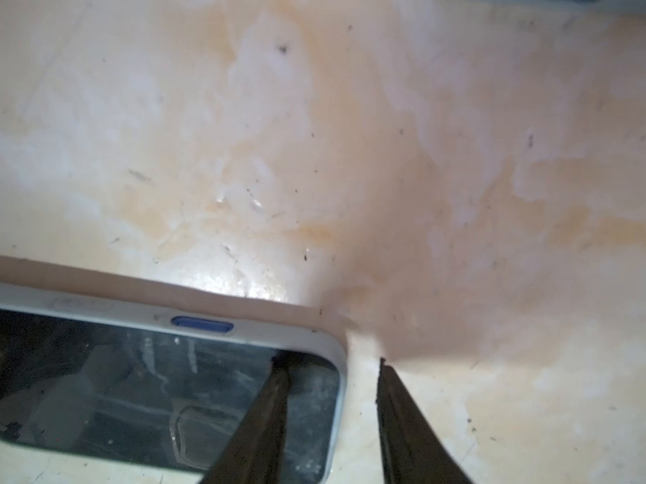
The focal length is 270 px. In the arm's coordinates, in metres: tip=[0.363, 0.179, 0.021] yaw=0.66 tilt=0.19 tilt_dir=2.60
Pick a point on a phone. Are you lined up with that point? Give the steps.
Phone: pixel (116, 380)
Where the gripper would land: (329, 387)
Error right in the picture ≈ -0.081 m
Error up in the picture ≈ -0.003 m
Picture right, in the arm's axes = (cos(yaw), sin(yaw)) = (cos(0.66), sin(0.66)) = (0.790, 0.613)
Picture up, in the arm's axes = (-sin(yaw), cos(yaw)) = (-0.613, 0.790)
Move = error right * picture right + error up * picture up = -0.081 * (0.790, 0.613) + (-0.003) * (-0.613, 0.790) = (-0.062, -0.052) m
New position = tip + move = (0.363, 0.179) + (-0.062, -0.052) = (0.301, 0.127) m
Length of the move = sqrt((-0.062)^2 + (-0.052)^2) = 0.081 m
Lined up (within 0.02 m)? 0.081 >= 0.02, so no
